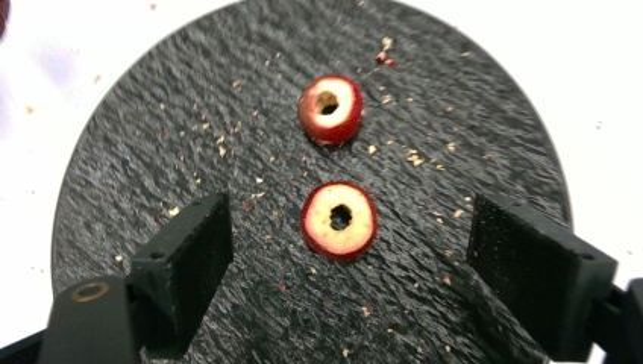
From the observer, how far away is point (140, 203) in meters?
0.150

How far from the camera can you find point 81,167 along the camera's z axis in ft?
0.487

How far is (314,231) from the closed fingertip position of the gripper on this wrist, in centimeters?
2.1

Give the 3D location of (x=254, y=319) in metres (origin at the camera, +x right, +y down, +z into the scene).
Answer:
(-0.028, 0.057, 0.136)

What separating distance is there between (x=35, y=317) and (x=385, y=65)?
0.204 meters

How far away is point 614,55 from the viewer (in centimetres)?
15.8

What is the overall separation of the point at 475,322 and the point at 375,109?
0.316 ft

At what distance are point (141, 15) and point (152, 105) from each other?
7.6 cm

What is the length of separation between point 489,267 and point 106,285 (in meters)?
0.090

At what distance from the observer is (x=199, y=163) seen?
0.155 metres

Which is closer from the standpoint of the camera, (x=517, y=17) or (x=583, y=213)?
(x=583, y=213)

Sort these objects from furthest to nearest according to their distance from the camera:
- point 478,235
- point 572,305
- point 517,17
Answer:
1. point 517,17
2. point 478,235
3. point 572,305

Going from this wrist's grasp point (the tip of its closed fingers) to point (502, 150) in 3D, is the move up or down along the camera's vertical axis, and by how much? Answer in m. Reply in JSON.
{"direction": "up", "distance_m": 0.019}

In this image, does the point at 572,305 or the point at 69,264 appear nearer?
the point at 572,305

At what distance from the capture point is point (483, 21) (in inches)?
6.66

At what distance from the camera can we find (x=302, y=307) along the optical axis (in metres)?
0.136

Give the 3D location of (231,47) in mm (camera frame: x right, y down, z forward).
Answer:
(-44, -66, 161)

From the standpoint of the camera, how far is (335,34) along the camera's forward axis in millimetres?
157

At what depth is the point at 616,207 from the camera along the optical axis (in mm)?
142

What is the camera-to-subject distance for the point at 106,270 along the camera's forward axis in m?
0.141

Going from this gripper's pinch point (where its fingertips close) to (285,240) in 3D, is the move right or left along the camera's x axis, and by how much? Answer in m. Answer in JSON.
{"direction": "left", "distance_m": 0.024}

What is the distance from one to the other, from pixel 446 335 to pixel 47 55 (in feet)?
0.847

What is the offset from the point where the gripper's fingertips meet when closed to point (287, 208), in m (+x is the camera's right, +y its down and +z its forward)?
(-0.024, 0.005, 0.035)

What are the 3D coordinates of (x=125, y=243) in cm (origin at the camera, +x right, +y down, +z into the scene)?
(-8.7, 2.7, 14.5)

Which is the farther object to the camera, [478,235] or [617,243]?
[617,243]

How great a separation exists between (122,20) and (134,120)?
8.3 centimetres

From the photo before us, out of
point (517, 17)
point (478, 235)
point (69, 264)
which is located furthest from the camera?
point (517, 17)
